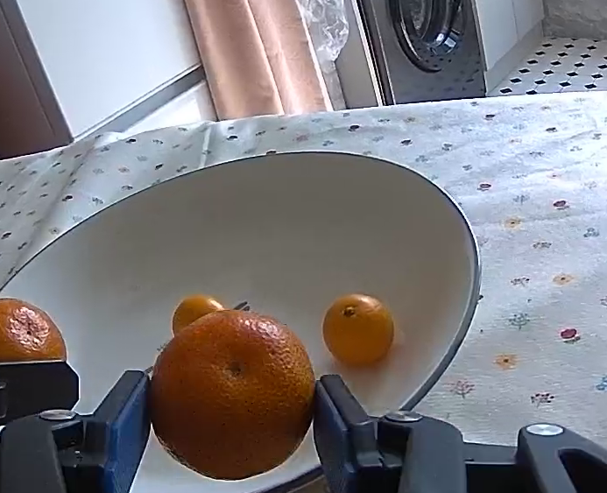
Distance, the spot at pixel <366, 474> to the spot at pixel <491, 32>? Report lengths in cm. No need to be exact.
225 cm

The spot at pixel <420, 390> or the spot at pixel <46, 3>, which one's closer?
the spot at pixel <420, 390>

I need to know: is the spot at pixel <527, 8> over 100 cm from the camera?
yes

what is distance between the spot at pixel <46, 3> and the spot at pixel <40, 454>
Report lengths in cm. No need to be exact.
104 cm

